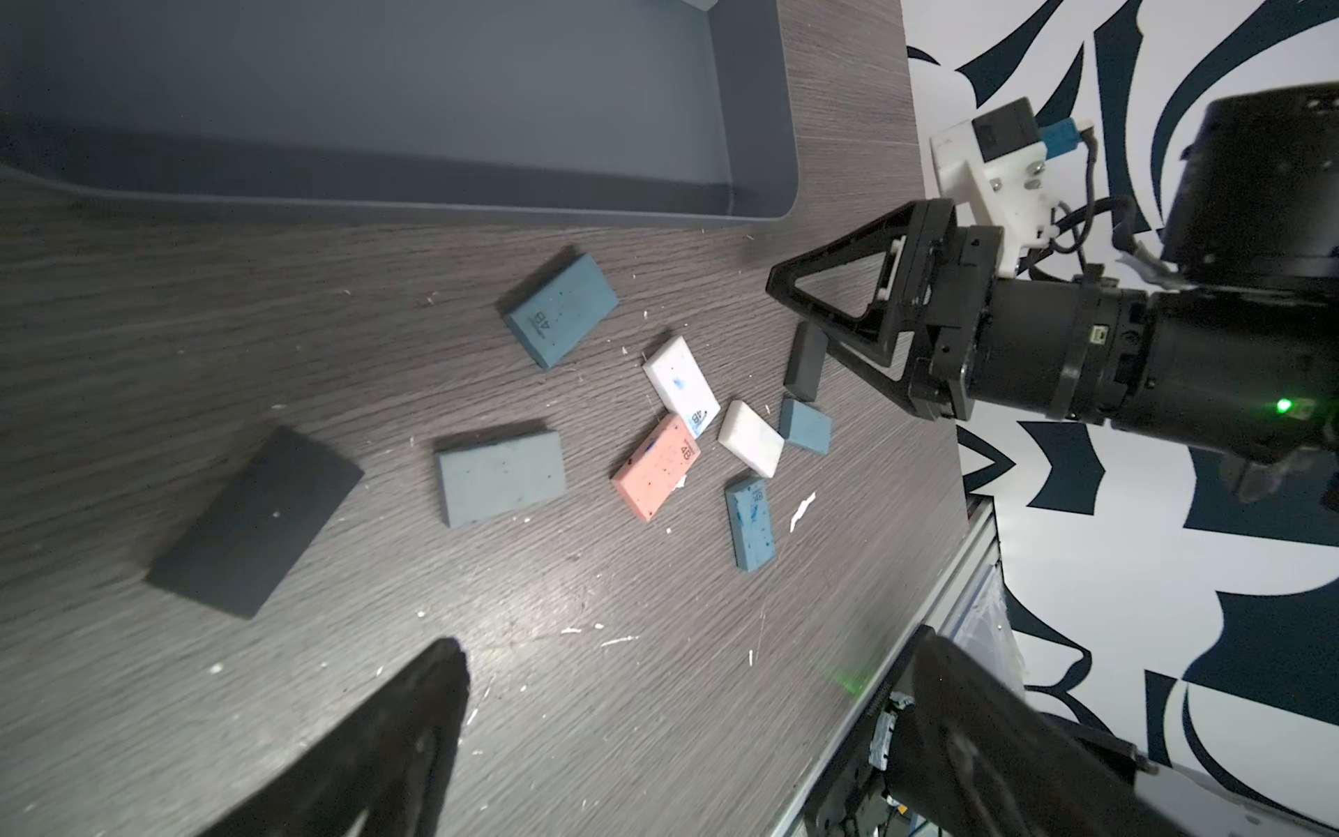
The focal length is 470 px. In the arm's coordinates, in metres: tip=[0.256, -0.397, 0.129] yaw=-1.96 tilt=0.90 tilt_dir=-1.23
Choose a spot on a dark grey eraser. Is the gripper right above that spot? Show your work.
Dark grey eraser: pixel (805, 361)
Where the gripper would land: (480, 566)
Gap right in the image ≈ 0.207 m
Gap up in the image ≈ 0.094 m
Image right, in the arm's axes = (cos(yaw), sin(yaw)) = (cos(-1.96), sin(-1.96)) = (-0.379, -0.925)
Image up, in the arm's axes = (-sin(yaw), cos(yaw)) = (0.925, -0.379)
Move = gap right * image right + gap up * image up = 0.207 * (-0.379, -0.925) + 0.094 * (0.925, -0.379) = (0.008, -0.227) m
Target = tip + move = (0.256, -0.397) + (0.008, -0.227) = (0.264, -0.624) m
Length of the move = sqrt(0.008^2 + (-0.227)^2) = 0.227 m
Lined up (within 0.02 m)? 0.227 >= 0.02, so no
